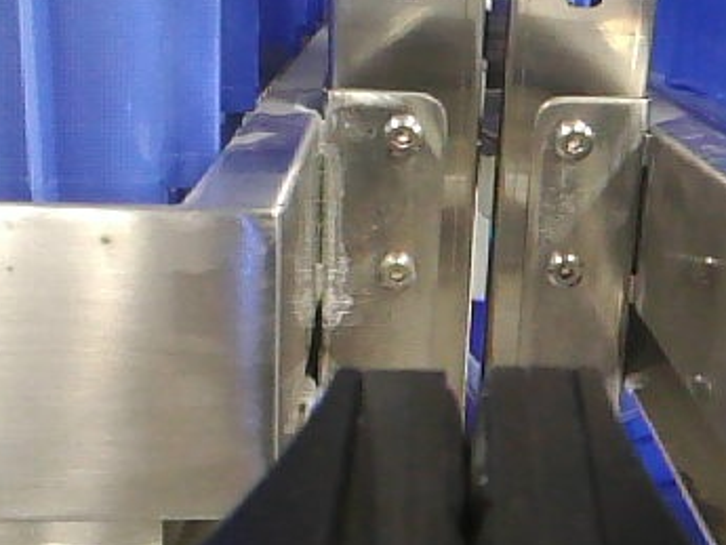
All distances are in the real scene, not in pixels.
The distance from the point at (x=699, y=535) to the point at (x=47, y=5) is 22.3 centimetres.
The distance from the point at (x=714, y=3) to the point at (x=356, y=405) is 42.9 centimetres.
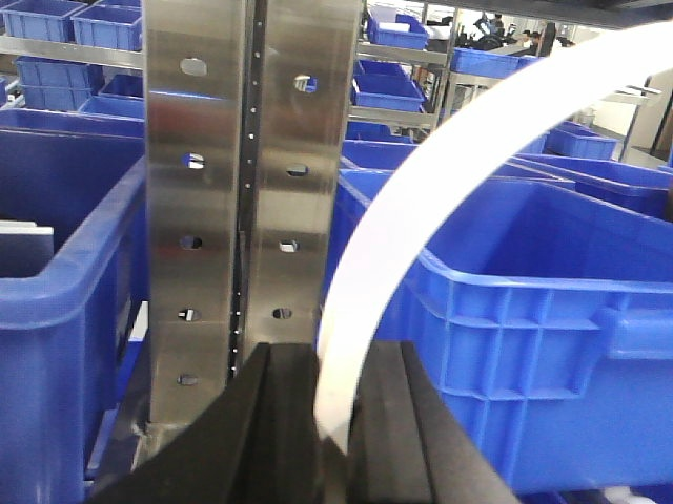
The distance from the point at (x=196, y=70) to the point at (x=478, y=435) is 27.4 centimetres.
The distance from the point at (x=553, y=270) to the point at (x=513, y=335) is 41.5 centimetres.
